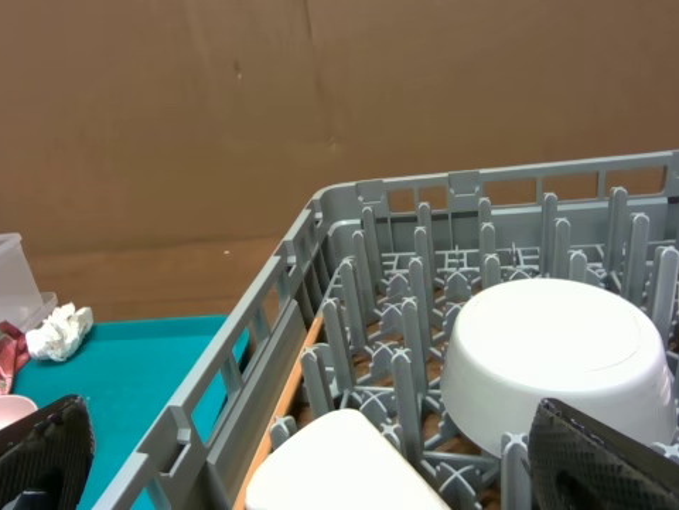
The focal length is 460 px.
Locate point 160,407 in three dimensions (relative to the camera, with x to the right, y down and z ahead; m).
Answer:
(-0.149, 0.127, 0.373)

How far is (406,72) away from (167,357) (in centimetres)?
41.1

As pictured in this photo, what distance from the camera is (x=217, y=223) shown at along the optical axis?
678 millimetres

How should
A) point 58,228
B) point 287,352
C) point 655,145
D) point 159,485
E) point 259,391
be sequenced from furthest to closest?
point 58,228
point 655,145
point 287,352
point 259,391
point 159,485

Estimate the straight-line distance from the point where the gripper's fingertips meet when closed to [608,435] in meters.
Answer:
0.054

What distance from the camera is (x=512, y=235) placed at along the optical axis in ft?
1.536

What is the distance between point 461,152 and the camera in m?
0.573

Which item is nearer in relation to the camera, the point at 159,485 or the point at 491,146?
the point at 159,485

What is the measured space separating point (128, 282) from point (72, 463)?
583 mm

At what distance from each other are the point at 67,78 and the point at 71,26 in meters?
0.071

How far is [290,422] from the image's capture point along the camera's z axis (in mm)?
221

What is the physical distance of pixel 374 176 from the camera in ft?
1.986

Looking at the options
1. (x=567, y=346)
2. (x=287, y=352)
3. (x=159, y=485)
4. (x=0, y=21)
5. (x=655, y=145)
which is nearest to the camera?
(x=159, y=485)

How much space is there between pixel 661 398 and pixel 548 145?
397 millimetres

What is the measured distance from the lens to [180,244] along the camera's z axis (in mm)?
707

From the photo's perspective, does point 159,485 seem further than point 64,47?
No

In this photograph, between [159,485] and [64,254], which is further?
[64,254]

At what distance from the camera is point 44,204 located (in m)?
0.723

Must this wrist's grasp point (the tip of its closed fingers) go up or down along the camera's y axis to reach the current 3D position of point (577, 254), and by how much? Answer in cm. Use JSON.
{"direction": "up", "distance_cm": 3.5}

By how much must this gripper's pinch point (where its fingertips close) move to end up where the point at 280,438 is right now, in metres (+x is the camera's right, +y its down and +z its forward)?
(-0.022, 0.053, 0.124)

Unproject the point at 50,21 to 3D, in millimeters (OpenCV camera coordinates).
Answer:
(-386, -311, 581)

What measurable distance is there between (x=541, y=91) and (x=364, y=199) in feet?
0.780

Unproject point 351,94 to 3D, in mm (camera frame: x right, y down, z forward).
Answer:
(14, -196, 562)

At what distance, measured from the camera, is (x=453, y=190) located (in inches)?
18.62

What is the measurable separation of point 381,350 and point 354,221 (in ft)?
0.604

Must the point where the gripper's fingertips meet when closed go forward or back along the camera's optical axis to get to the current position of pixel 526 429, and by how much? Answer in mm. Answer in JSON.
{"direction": "forward", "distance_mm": 125}

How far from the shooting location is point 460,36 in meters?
0.516
